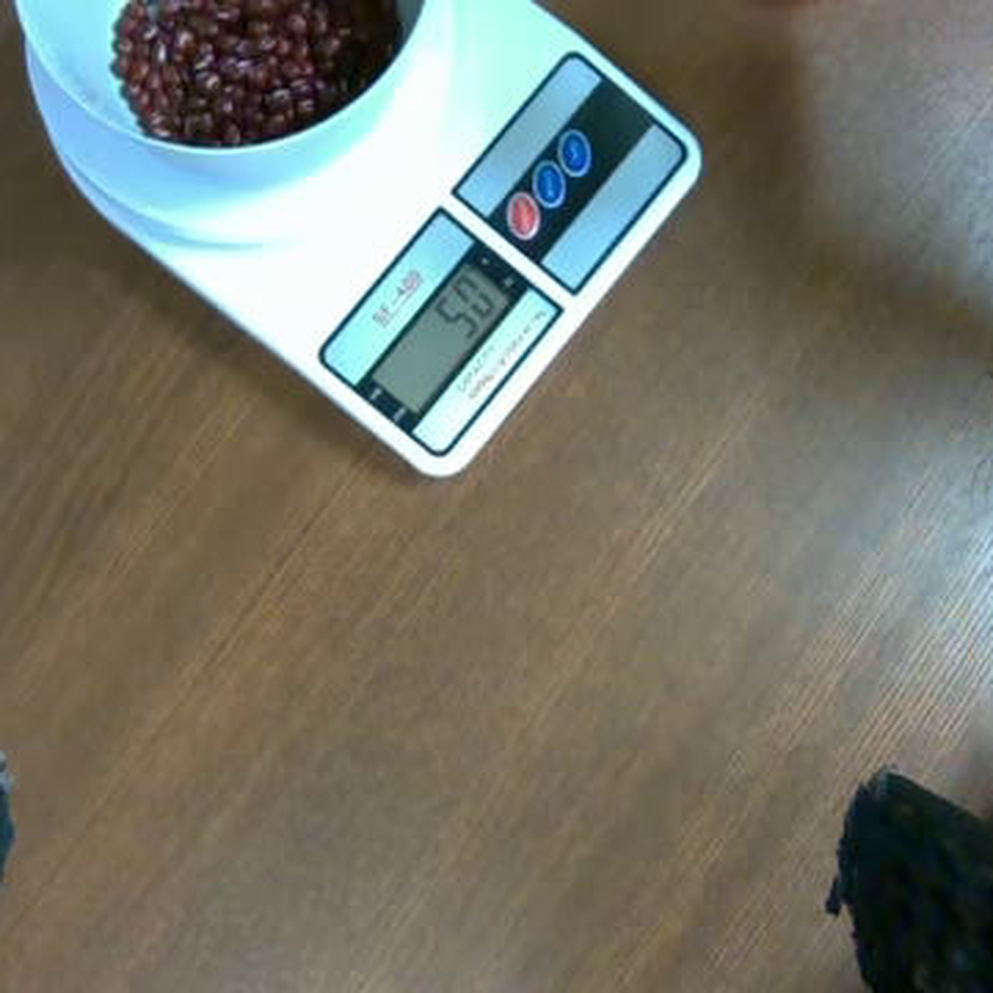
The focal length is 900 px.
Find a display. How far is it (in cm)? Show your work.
Position in the image: (467, 313)
Edge pixels: (396, 395), (489, 282)
Span in the image = √((489 − 396)² + (395 − 282)²) = 146 px
True span ≈ 5.0 cm
Depth = focal length × true span / span in the image = 900 × 5.0 / 146 = 30.8 cm
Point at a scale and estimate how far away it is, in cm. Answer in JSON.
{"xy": [417, 260], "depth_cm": 30.5}
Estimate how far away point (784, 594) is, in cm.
31.4
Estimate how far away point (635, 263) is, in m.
0.33
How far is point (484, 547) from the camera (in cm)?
31.6
